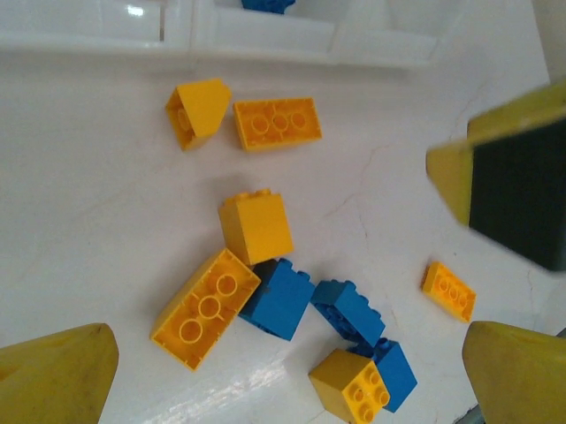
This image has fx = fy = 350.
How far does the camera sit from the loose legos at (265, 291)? About 207 millimetres.
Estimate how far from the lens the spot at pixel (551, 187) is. About 116 millimetres.
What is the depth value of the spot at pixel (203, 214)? About 226 millimetres.
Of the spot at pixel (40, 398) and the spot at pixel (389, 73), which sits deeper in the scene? The spot at pixel (389, 73).
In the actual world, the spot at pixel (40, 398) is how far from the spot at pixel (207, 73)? About 218 millimetres.
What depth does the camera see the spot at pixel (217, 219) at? About 230 millimetres.
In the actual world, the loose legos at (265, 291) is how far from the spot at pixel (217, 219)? About 59 millimetres.
